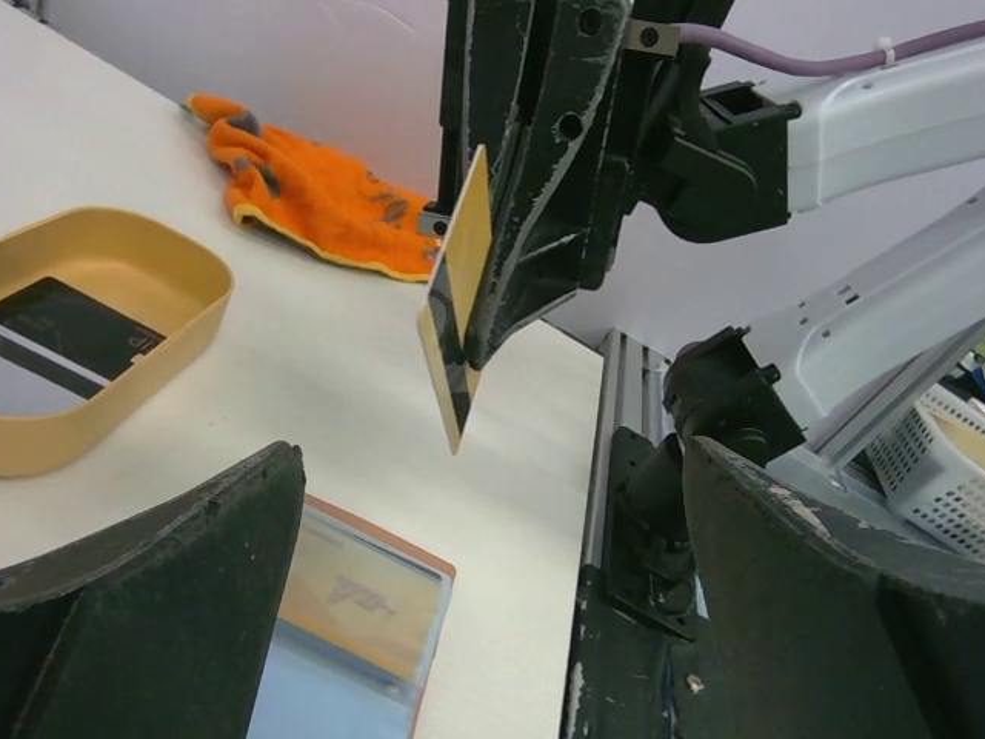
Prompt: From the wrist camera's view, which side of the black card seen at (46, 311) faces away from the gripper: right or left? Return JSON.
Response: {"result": "left"}

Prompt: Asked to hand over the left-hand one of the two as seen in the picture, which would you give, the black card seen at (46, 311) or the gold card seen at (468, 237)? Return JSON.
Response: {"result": "the black card"}

